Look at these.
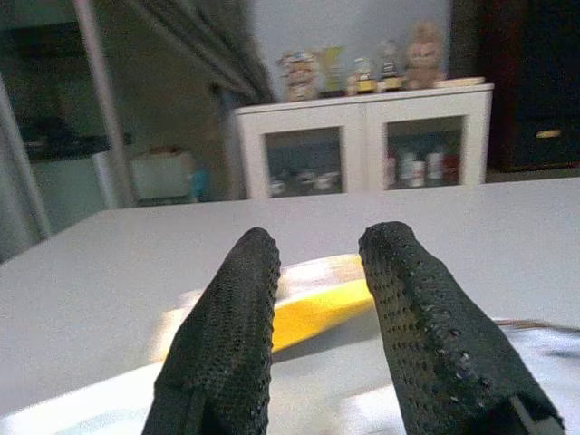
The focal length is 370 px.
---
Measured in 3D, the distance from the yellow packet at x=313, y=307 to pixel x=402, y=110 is 916 millimeters.
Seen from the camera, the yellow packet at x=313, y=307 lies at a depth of 294 millimeters.
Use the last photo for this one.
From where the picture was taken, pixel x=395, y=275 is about 78 millimeters away.
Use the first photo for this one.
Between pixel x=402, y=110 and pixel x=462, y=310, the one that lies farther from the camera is pixel x=402, y=110.
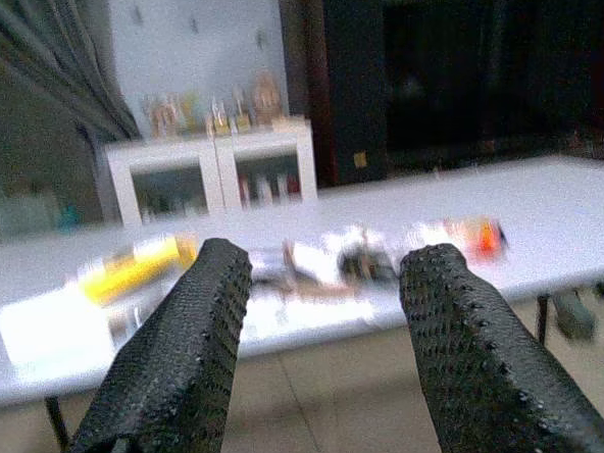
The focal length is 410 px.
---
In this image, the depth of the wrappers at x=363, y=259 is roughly 592 millimeters.
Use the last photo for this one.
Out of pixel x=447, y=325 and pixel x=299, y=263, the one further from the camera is pixel x=299, y=263.
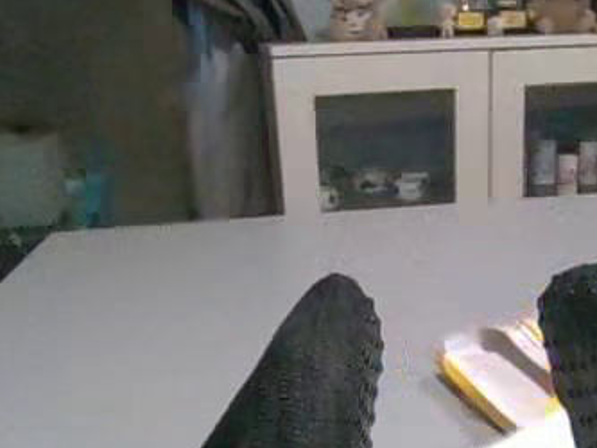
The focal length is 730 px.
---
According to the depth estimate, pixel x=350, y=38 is 1409 millimeters from the camera.
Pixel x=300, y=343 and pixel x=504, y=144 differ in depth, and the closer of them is pixel x=300, y=343.
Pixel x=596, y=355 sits 81 millimeters from the camera.
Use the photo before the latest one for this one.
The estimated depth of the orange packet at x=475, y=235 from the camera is 638 millimeters.
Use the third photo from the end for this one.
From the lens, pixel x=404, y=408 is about 72 millimeters away.
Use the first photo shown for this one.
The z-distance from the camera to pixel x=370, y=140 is 1098 millimeters.
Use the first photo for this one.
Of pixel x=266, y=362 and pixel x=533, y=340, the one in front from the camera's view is pixel x=266, y=362.
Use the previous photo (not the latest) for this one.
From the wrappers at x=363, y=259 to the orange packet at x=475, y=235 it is 188 millimeters.
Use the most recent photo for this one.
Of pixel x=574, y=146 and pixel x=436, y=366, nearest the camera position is pixel x=436, y=366.
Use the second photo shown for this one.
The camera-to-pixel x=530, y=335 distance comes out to 67 millimeters.
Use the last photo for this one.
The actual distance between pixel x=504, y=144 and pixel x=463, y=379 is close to 887 millimeters.
